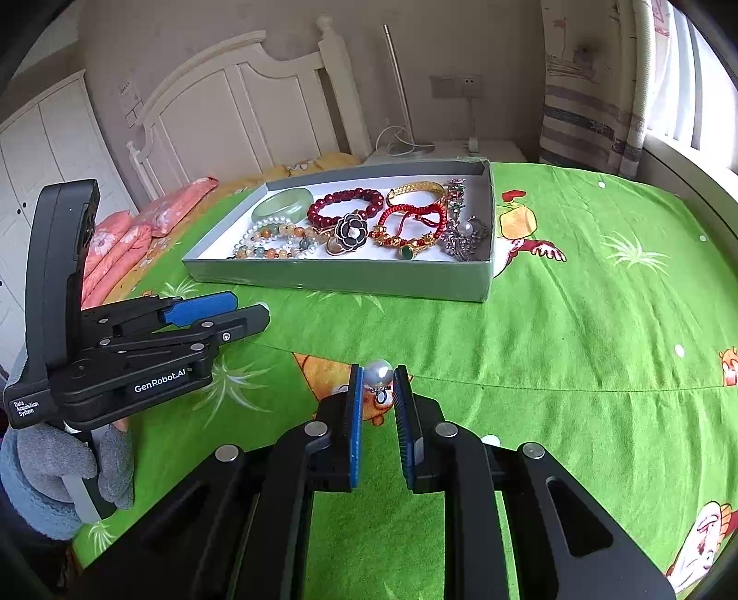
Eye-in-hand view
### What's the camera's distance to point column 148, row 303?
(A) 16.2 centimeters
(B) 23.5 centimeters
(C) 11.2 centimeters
A

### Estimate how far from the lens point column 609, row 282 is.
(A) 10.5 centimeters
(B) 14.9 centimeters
B

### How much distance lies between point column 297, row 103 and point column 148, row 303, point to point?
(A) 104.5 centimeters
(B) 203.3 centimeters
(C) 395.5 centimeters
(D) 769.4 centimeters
A

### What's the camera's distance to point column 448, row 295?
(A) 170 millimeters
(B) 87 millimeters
A

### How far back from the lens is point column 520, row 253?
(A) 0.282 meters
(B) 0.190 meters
B

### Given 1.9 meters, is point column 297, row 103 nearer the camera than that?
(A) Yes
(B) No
A

